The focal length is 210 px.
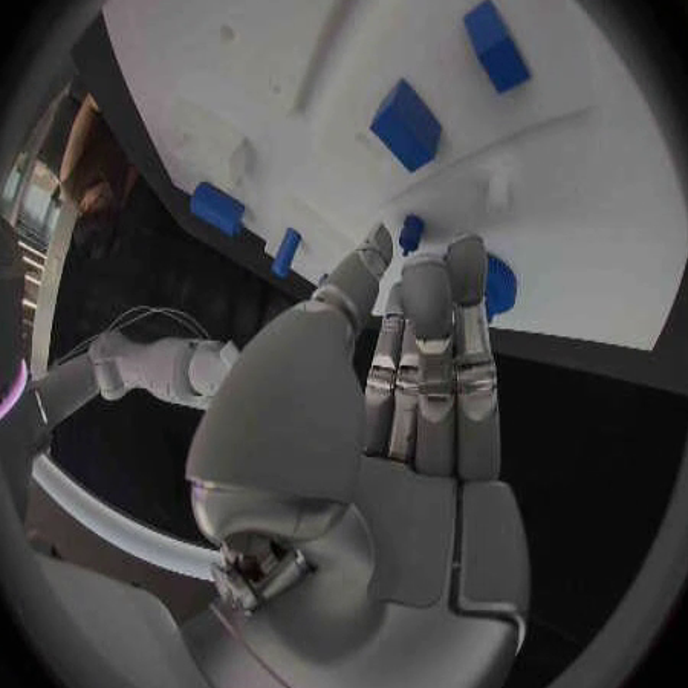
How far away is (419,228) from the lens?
0.120 m

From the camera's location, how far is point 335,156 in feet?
0.306

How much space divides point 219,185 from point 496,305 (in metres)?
0.275

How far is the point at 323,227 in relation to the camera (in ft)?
0.545

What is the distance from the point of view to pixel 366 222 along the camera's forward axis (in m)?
0.150

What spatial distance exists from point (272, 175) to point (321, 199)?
0.043 meters

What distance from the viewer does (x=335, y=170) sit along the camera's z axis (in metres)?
0.112

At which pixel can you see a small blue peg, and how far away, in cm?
[412, 233], 12.0 cm

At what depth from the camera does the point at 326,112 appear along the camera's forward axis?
76mm

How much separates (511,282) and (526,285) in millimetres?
22

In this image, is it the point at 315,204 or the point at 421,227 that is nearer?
the point at 421,227

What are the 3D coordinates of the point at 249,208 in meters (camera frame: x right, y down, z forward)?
(-0.106, -0.121, 0.202)

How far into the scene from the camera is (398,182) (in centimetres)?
9.4

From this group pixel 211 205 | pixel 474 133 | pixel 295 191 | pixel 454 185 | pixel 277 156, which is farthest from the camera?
pixel 211 205

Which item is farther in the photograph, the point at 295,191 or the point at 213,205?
the point at 213,205

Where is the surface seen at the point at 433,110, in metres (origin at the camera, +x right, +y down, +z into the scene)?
(0.032, -0.066, 0.052)

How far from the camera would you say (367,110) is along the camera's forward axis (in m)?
0.063

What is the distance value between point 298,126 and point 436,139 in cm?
7.6
